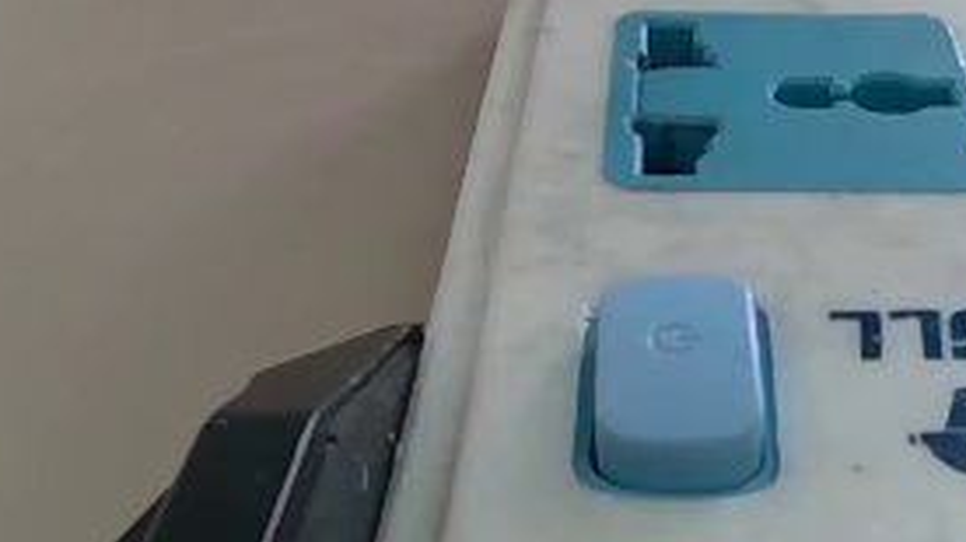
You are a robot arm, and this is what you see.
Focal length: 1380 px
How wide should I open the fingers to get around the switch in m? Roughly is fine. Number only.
0.01
